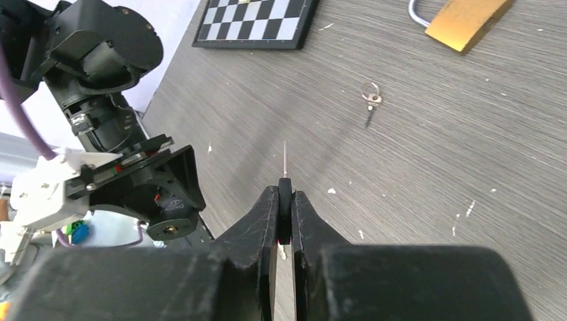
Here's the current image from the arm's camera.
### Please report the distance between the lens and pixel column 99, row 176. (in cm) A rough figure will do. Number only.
28

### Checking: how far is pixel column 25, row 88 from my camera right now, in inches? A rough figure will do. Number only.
10

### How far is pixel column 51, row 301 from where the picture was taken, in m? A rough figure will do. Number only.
0.03

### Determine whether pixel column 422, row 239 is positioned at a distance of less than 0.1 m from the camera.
No

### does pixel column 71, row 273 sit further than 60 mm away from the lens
No

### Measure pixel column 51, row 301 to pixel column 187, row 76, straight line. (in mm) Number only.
718

